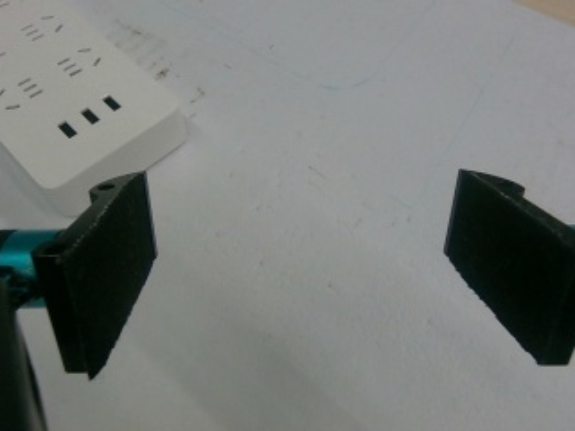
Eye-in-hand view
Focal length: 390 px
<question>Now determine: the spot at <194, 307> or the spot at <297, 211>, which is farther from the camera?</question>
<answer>The spot at <297, 211></answer>
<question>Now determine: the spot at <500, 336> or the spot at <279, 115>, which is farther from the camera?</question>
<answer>The spot at <279, 115></answer>
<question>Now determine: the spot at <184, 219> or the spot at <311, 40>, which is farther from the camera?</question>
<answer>The spot at <311, 40></answer>
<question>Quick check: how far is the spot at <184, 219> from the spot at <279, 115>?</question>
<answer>3.7 inches</answer>
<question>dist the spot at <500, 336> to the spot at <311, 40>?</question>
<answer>9.1 inches</answer>
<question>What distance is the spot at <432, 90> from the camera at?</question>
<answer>10.8 inches</answer>
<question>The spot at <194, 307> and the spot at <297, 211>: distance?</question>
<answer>3.1 inches</answer>
